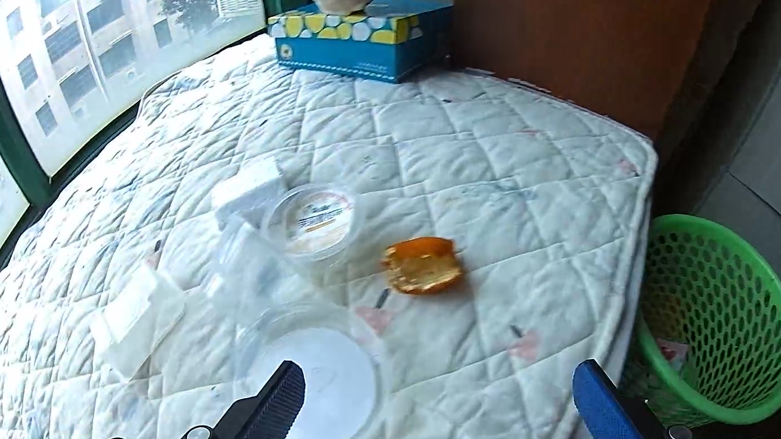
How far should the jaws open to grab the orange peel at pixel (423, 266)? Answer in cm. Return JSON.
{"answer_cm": 4.7}
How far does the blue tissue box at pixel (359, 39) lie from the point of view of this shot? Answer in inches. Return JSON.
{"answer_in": 13.1}
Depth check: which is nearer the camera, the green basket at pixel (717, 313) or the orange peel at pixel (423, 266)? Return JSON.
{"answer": "orange peel"}
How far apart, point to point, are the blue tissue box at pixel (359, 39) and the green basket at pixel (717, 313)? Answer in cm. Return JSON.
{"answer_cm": 61.1}
